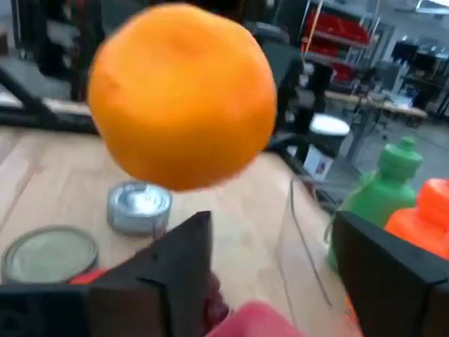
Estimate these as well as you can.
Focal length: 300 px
A gripper heading camera-left to come level with the orange bottle at pixel (x=424, y=225) halts here. Which error is this, overshot or stopped short?
Answer: overshot
Which side should I shove the orange bottle at pixel (x=424, y=225) from, left or right, so it slides out of the frame across the more distant side edge?
Answer: right
